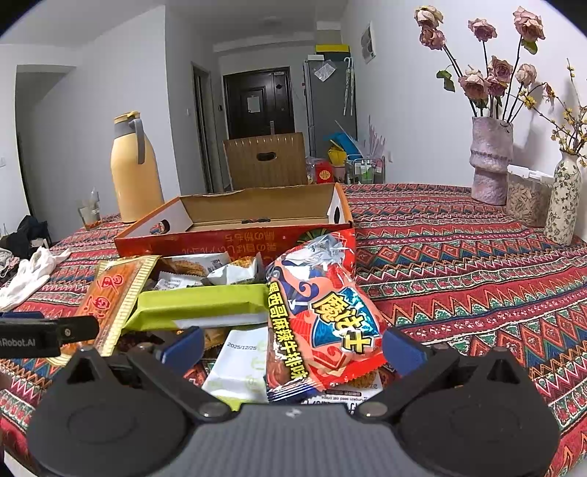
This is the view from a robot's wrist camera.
Of the two, the spot at pixel (334, 343) and the flowers at (488, 78), the farther is the flowers at (488, 78).
Compared with the spot at pixel (152, 245), the spot at pixel (239, 46) is farther from the lens by 310.8 cm.
From the viewpoint of this photo, the spot at pixel (414, 351) is 9.7 cm away.
The photo places the spot at pixel (164, 143) at a depth of 245.8 cm.
Comparing the spot at pixel (431, 232) with the spot at pixel (201, 164), the nearer to the camera is the spot at pixel (431, 232).
